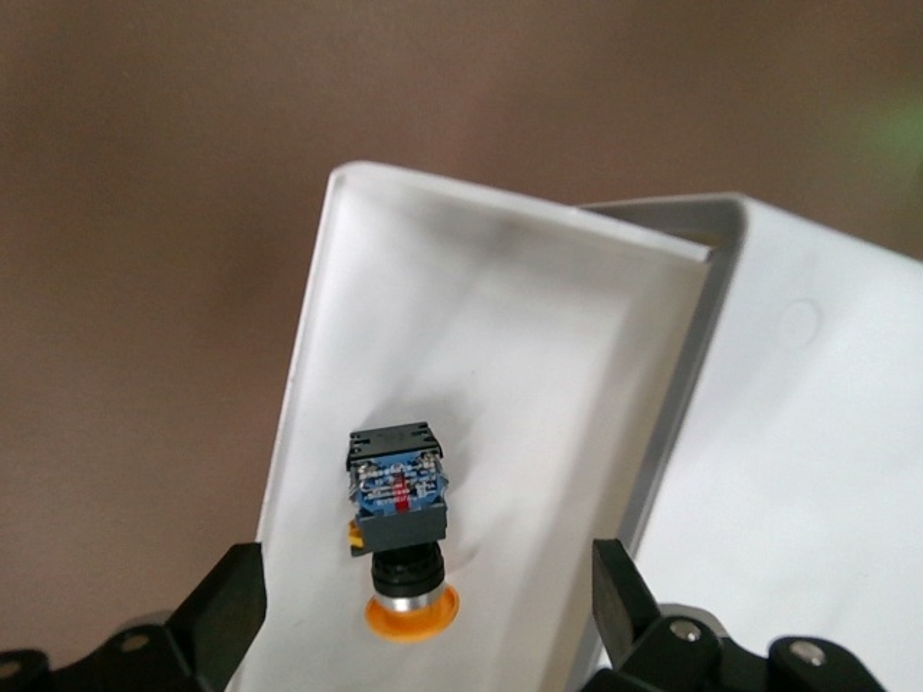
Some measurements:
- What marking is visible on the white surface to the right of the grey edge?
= A faint circular outline
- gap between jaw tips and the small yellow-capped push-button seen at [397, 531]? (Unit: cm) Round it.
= 4
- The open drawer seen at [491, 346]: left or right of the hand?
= right
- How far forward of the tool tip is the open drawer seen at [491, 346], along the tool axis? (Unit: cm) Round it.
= 7
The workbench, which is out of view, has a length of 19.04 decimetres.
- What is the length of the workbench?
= The length of the workbench is 19.04 decimetres.
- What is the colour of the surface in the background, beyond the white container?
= Brown
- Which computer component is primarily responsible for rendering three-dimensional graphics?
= The graphics processing unit
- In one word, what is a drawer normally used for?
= Storage
